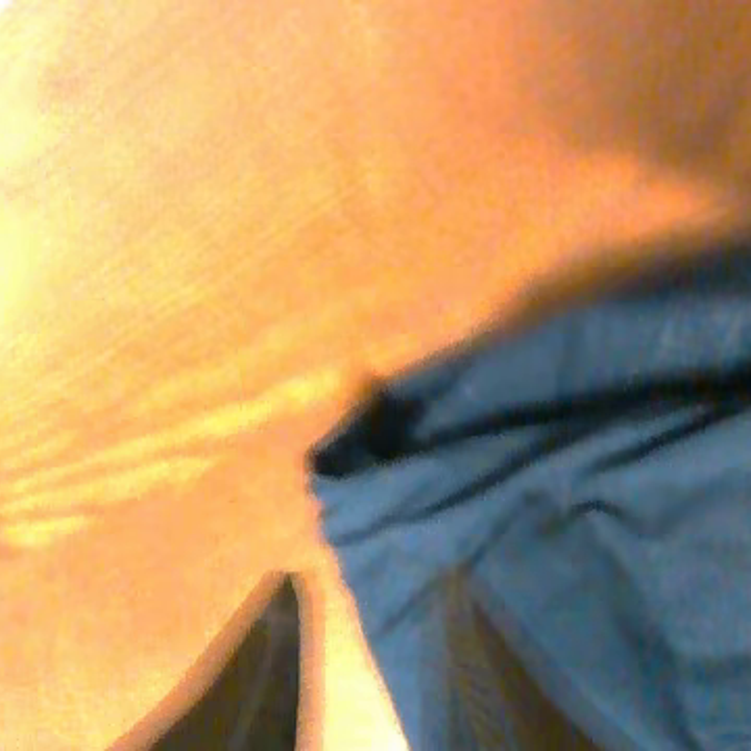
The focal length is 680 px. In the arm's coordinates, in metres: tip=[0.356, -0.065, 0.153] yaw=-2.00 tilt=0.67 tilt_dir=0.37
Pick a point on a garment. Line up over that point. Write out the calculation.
Garment: pixel (712, 470)
Where the gripper would land: (568, 498)
Offset right in the picture ≈ 0.039 m
Offset up in the picture ≈ 0.011 m
Picture right, in the arm's axes = (cos(yaw), sin(yaw)) = (cos(-2.00), sin(-2.00)) = (-0.416, -0.909)
Picture up, in the arm's axes = (-sin(yaw), cos(yaw)) = (0.909, -0.416)
Move = offset right × picture right + offset up × picture up = 0.039 × (-0.416, -0.909) + 0.011 × (0.909, -0.416) = (-0.006, -0.040) m
New position = tip + move = (0.356, -0.065) + (-0.006, -0.040) = (0.350, -0.105) m
Distance to move = √((-0.006)² + (-0.040)²) = 0.040 m
Lined up before moving (within 0.02 m)? 0.040 ≥ 0.02, so no
